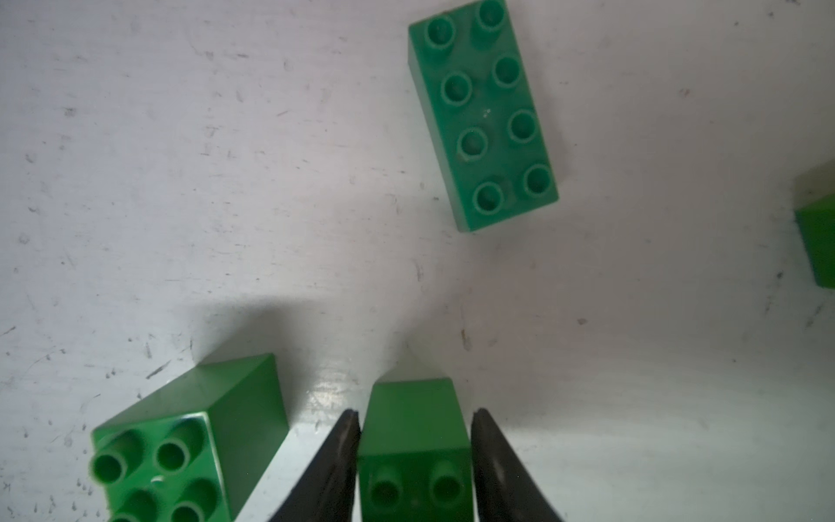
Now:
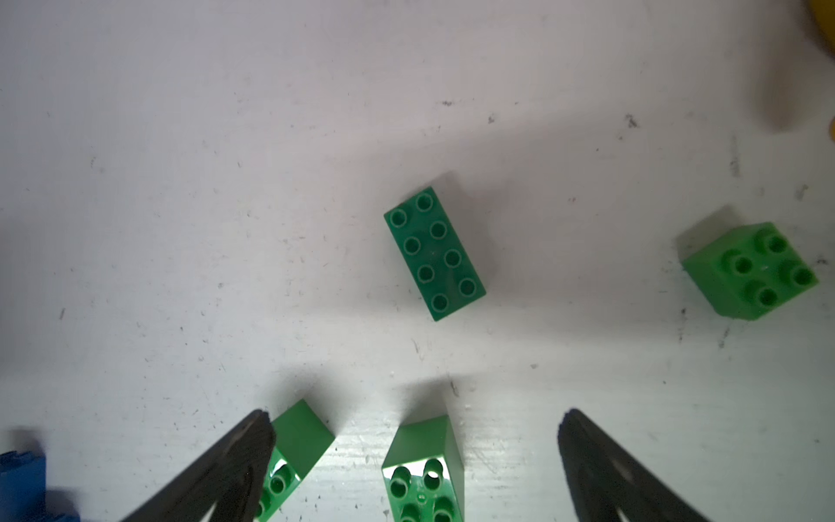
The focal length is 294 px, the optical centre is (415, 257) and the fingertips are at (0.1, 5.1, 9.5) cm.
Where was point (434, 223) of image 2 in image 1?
[503, 56]
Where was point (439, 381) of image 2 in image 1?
[445, 326]
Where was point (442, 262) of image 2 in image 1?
[503, 129]
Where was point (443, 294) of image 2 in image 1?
[497, 185]
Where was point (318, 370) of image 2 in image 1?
[251, 288]
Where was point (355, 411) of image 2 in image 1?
[306, 357]
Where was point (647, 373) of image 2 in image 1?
[722, 344]
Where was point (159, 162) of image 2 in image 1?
out of view
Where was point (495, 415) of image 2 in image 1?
[517, 383]
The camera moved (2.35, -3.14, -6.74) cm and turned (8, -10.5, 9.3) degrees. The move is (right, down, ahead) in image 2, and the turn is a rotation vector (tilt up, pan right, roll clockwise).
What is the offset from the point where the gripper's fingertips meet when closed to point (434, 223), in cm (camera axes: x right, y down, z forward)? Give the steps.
Same point in image 1: (503, 56)
Lens distortion: small
With the camera's turn undone = (503, 56) rotated by (-8, 10.5, -9.3) degrees = (524, 86)
Parallax in y = 86 - 223 = -137 px
Pixels from centre = 86 - 257 = -171 px
Depth = (focal length * move down - pixels from centre * move ahead) / parallax = (294 * (-3.14) - (-171) * (-6.74)) / (-137) = (-923.16 - 1152.54) / (-137) = -2075.7 / (-137) = 15.2 cm
Right of the camera = (x - centre x) * depth / focal length = (434 - 415) * 15.2 / 294 = 1.0 cm
Down from the camera = (y - centre y) * depth / focal length = (223 - 257) * 15.2 / 294 = -1.8 cm
Offset = (right, down, depth) - fingertips = (1.0, -1.8, 15.2) - (0.1, 5.1, 9.5) = (0.9, -6.9, 5.7) cm
Would the fingertips close on that exact spot? no
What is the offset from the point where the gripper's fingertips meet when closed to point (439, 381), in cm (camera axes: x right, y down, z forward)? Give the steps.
Same point in image 1: (445, 326)
Lens distortion: small
With the camera's turn undone = (445, 326) rotated by (-8, 10.5, -9.3) degrees = (519, 364)
Parallax in x = 519 - 439 = 80 px
Pixels from centre = 519 - 415 = 104 px
Depth = (focal length * move right - pixels from centre * move ahead) / parallax = (294 * 2.35 - 104 * (-6.74)) / 80 = (690.9 - (-700.96)) / 80 = 1391.86 / 80 = 17.4 cm
Right of the camera ≈ 1.4 cm
Down from the camera ≈ 6.8 cm
Offset = (right, down, depth) - fingertips = (1.4, 6.8, 17.4) - (0.1, 5.1, 9.5) = (1.3, 1.7, 7.9) cm
Would the fingertips close on that exact spot? no
